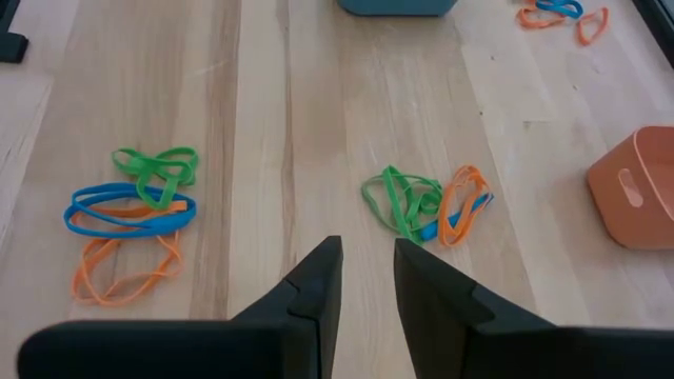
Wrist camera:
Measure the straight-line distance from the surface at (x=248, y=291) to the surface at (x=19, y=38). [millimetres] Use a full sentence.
The distance of the surface at (x=248, y=291) from the surface at (x=19, y=38) is about 271 millimeters.
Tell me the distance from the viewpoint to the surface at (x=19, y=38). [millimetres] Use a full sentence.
The distance from the camera to the surface at (x=19, y=38) is 269 millimeters.
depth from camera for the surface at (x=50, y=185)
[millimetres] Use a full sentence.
The surface at (x=50, y=185) sits 235 millimeters from the camera.
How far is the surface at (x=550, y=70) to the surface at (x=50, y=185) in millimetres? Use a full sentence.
The distance of the surface at (x=550, y=70) from the surface at (x=50, y=185) is about 488 millimeters.
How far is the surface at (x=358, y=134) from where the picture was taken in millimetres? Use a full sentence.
The camera depth at the surface at (x=358, y=134) is 301 millimeters.
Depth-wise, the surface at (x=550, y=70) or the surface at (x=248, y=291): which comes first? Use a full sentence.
Of the surface at (x=550, y=70) and the surface at (x=248, y=291), nearest the camera position is the surface at (x=248, y=291).
